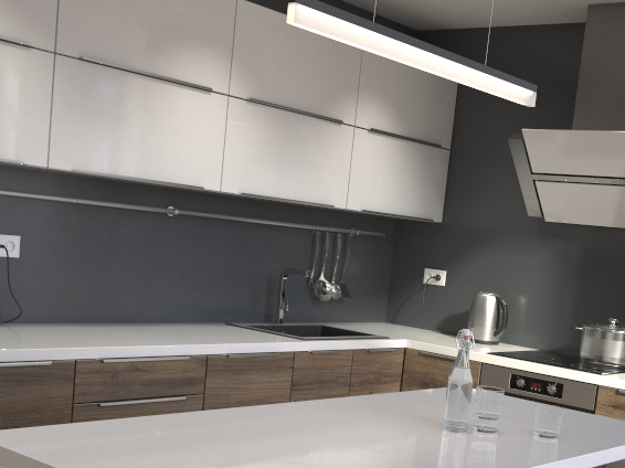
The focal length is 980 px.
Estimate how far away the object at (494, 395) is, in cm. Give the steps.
Endpoints: (444, 411), (560, 412)
Physical span ≈ 31.3 cm
Span in pixels = √((560 − 444)² + (412 − 411)²) = 116 px
Depth = focal length × physical span ÷ span in pixels = 980 × 31.3 ÷ 116 = 264.4 cm
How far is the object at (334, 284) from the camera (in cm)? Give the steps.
Endpoints: (325, 231), (330, 301)
Physical span ≈ 37.1 cm
Span in pixels = √((330 − 325)² + (301 − 231)²) = 70 px
Depth = focal length × physical span ÷ span in pixels = 980 × 37.1 ÷ 70 = 519.4 cm
